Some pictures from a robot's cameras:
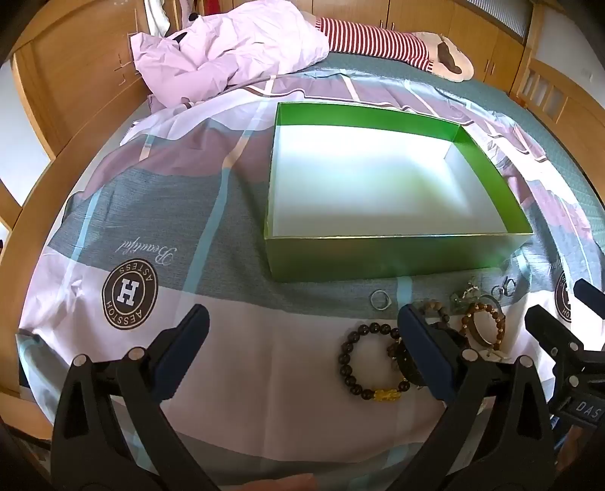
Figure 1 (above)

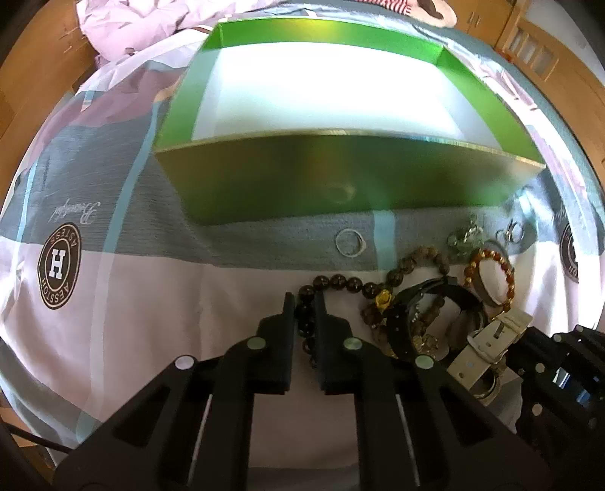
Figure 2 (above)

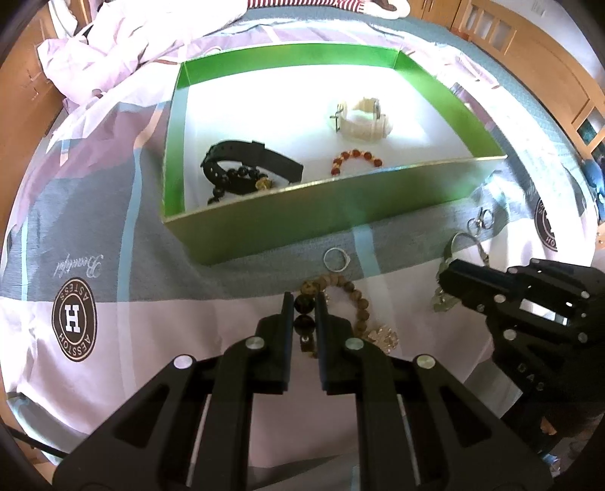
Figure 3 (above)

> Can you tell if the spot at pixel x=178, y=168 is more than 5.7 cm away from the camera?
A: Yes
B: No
A
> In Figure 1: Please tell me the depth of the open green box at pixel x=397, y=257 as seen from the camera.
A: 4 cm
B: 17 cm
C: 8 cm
B
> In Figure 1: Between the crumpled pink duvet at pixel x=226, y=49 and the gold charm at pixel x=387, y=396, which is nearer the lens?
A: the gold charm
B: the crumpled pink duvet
A
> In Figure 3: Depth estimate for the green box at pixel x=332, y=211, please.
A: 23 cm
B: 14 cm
B
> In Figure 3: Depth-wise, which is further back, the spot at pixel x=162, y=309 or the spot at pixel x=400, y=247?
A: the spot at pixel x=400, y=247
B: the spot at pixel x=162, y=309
A
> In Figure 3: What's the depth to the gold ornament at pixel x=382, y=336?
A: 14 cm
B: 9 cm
A
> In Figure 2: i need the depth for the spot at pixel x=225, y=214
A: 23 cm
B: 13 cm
B
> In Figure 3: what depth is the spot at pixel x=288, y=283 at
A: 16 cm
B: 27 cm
A
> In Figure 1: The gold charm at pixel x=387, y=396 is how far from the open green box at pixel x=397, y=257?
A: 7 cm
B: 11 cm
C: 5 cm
B
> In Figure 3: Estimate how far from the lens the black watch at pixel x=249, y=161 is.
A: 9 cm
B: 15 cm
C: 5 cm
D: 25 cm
B
